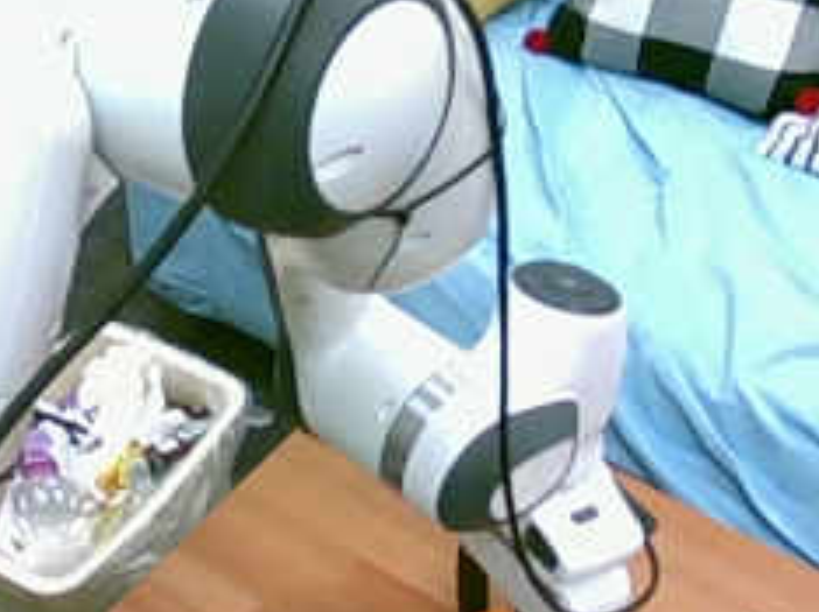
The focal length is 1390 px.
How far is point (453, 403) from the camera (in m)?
0.803
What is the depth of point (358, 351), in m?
0.838
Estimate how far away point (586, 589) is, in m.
0.896
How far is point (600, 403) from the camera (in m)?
0.859
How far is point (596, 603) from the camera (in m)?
0.901
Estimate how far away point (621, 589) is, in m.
0.907
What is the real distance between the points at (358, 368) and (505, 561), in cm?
21.9
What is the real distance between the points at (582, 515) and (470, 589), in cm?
17.3
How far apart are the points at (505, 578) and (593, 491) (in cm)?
10.5
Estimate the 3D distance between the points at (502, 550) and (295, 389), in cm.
21.7
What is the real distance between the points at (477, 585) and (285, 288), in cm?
36.3
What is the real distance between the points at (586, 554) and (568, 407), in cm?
11.5
